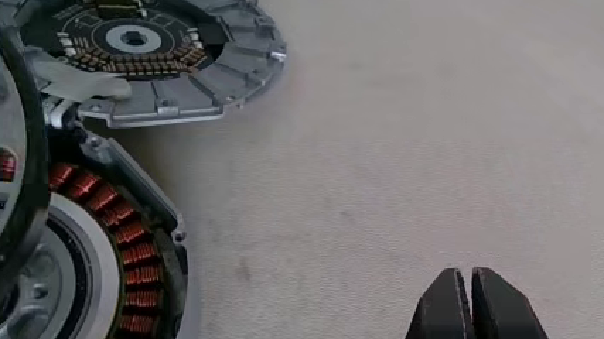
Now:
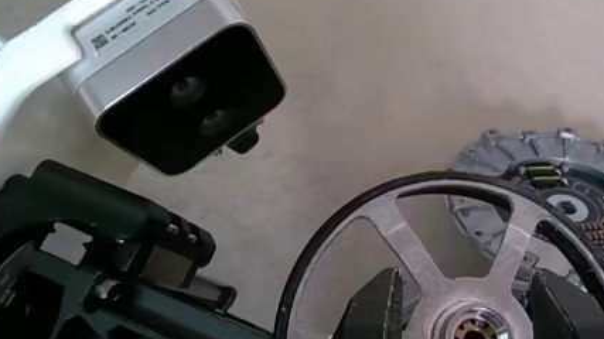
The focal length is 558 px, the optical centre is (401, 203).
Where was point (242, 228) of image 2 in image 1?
out of view
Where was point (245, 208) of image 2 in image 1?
out of view
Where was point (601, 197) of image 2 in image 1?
[185, 29]
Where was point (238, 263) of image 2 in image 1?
out of view
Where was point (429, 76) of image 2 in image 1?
out of view
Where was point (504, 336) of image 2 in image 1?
out of view
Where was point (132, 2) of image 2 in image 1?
out of view
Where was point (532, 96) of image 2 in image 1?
out of view
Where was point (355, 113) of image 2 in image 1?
out of view
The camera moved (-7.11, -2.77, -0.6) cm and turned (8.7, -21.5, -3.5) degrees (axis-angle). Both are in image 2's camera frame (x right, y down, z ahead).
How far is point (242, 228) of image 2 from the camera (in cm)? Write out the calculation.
Same point in image 1: out of view, so can't triangulate
Estimated depth: about 21.9 cm
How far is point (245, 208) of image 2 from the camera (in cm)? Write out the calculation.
Same point in image 1: out of view, so can't triangulate
Estimated depth: about 22.4 cm
